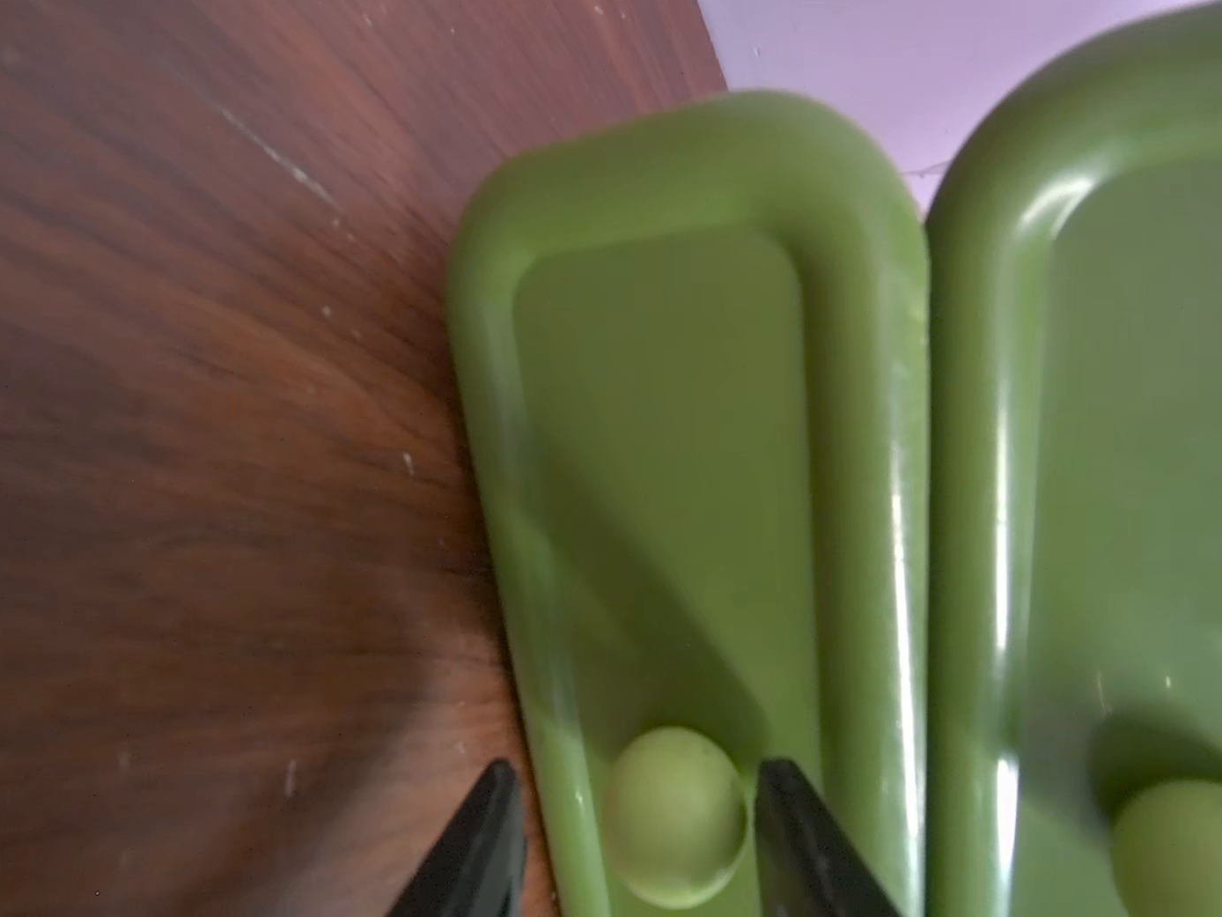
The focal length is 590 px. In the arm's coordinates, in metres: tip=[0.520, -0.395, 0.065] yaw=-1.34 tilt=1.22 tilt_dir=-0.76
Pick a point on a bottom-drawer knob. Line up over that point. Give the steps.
Bottom-drawer knob: pixel (672, 817)
Going straight down, the gripper lands at: (634, 768)
Gap right in the image ≈ -0.001 m
Gap up in the image ≈ -0.005 m
Image right, in the arm's axes = (cos(yaw), sin(yaw)) = (cos(-1.34), sin(-1.34)) = (0.229, -0.973)
Image up, in the arm's axes = (-sin(yaw), cos(yaw)) = (0.973, 0.229)
Move = gap right × image right + gap up × image up = -0.001 × (0.229, -0.973) + (-0.005) × (0.973, 0.229) = (-0.005, 0.000) m
Target = tip + move = (0.520, -0.395) + (-0.005, 0.000) = (0.515, -0.395) m
Length of the move = √((-0.005)² + 0.000²) = 0.005 m
Lined up before moving (within 0.02 m)? 0.005 < 0.02, so yes
